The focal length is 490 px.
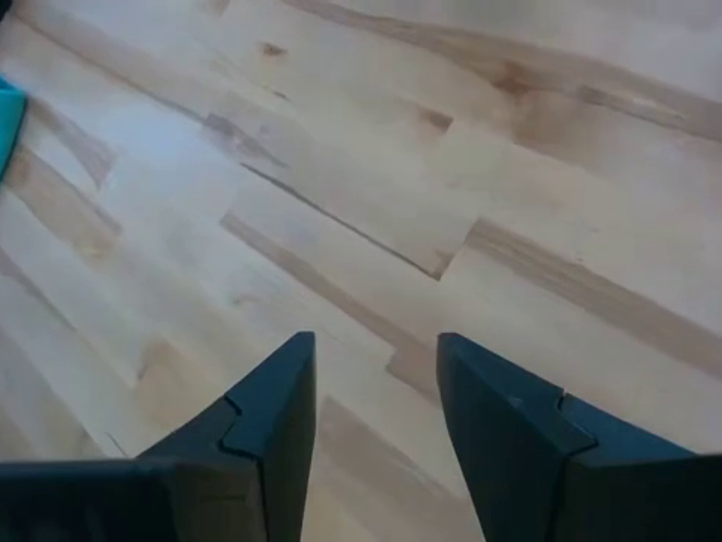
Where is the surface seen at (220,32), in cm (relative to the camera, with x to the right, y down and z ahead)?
(-11.1, -18.9, 38.0)

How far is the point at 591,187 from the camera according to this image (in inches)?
10.08

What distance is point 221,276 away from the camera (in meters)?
0.329

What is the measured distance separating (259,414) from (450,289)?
21.5cm

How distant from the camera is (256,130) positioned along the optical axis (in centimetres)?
34.5

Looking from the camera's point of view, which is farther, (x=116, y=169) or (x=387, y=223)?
(x=116, y=169)

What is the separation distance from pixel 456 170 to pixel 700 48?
132 mm

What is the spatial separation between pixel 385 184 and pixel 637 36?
0.507ft

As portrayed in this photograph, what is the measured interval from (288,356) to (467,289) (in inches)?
7.62

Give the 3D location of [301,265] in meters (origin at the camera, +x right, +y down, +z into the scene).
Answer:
(-0.038, -0.003, 0.309)

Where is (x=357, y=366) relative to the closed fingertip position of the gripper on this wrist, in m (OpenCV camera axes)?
(-0.009, 0.037, 0.172)

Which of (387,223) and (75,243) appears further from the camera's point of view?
(75,243)

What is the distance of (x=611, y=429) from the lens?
67 millimetres

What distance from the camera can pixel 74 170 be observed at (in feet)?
1.346

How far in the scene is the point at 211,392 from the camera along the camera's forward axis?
0.313 metres

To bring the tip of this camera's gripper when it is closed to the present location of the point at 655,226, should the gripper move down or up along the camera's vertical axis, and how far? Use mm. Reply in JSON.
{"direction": "up", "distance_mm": 40}

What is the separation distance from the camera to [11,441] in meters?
0.369

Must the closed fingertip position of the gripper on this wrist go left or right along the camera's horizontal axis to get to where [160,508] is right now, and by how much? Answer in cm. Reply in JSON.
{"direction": "left", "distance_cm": 2.0}

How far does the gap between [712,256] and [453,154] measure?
13.7cm

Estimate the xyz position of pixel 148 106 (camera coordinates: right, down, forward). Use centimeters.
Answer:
(-17.5, -13.5, 39.3)

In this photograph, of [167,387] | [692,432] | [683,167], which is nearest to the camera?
[692,432]

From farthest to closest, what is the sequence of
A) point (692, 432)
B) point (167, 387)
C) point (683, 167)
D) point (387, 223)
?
point (167, 387) > point (387, 223) > point (683, 167) > point (692, 432)

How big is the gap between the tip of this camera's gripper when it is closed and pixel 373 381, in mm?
172

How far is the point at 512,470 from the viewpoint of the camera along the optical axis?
0.074m

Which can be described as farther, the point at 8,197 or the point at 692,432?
the point at 8,197

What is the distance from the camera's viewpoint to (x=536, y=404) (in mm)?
74
